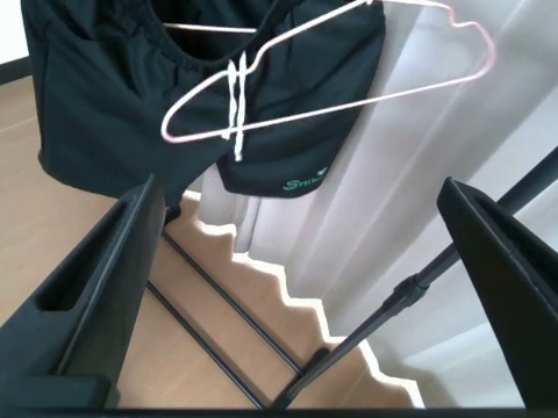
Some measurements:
Please report the distance between the lens and the surface at (167, 256).
1.27 m
Please report the distance between the lens and the surface at (68, 216).
1.30 m
Please report the distance between the lens and the surface at (150, 304).
1.17 m
Please report the distance between the lens and the surface at (276, 232).
1.18 m
Please report the distance between the lens and the surface at (186, 285).
1.23 m
Please report the distance between the lens and the surface at (233, 269).
1.29 m
